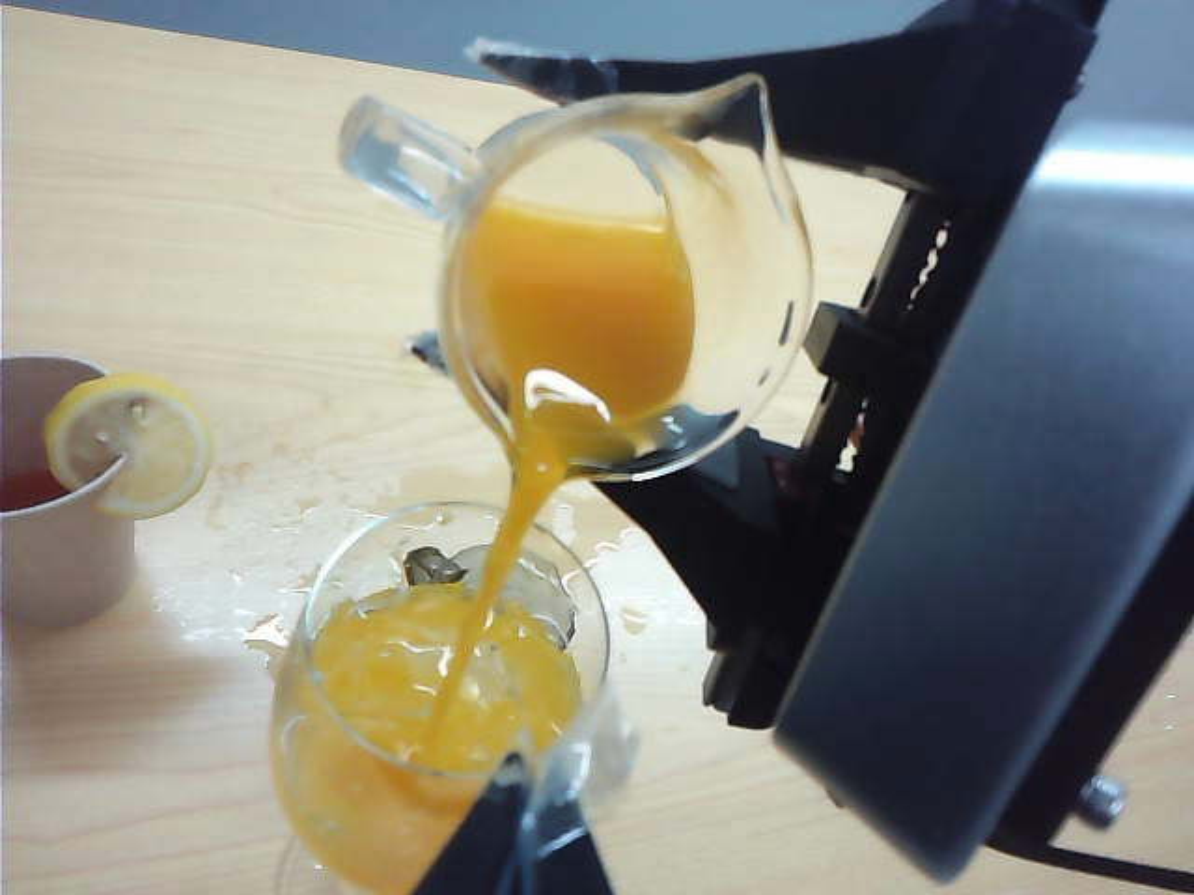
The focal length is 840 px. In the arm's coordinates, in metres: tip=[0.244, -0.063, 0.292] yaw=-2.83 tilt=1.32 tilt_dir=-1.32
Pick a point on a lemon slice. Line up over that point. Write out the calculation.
Lemon slice: pixel (127, 442)
Going straight down, the gripper lands: below the picture
Offset right in the picture ≈ -0.134 m
Offset up in the picture ≈ 0.174 m
Picture right, in the arm's axes = (cos(yaw), sin(yaw)) = (cos(-2.83), sin(-2.83)) = (-0.952, -0.307)
Picture up, in the arm's axes = (-sin(yaw), cos(yaw)) = (0.307, -0.952)
Move = offset right × picture right + offset up × picture up = -0.134 × (-0.952, -0.307) + 0.174 × (0.307, -0.952) = (0.181, -0.125) m
Goal = tip + move = (0.244, -0.063) + (0.181, -0.125) = (0.425, -0.188) m
Length of the move = √(0.181² + (-0.125)²) = 0.220 m
Lined up before the move (within 0.02 m)? 0.220 ≥ 0.02, so no
